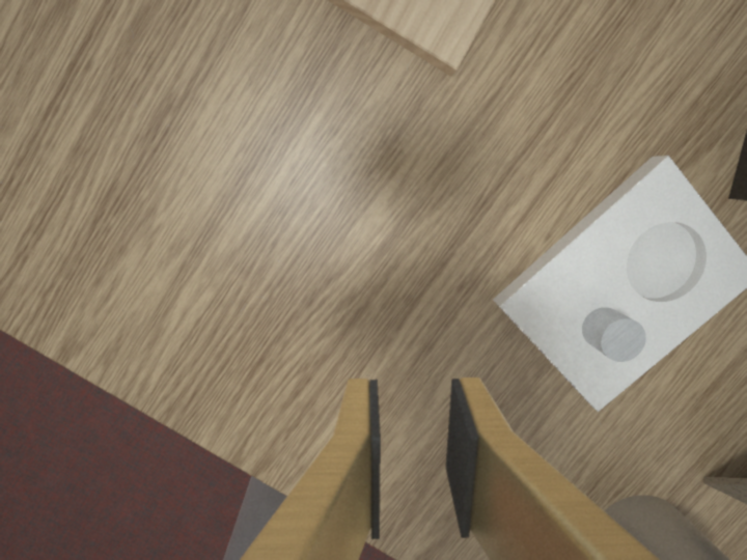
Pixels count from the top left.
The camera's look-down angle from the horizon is 78°.
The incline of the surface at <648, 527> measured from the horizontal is 87°.
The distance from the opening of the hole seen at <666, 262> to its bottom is 8 mm.
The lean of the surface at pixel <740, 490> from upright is 35°.
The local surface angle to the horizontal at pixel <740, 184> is 90°.
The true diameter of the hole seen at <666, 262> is 44 mm.
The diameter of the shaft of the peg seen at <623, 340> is 23 mm.
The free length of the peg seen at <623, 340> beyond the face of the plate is 22 mm.
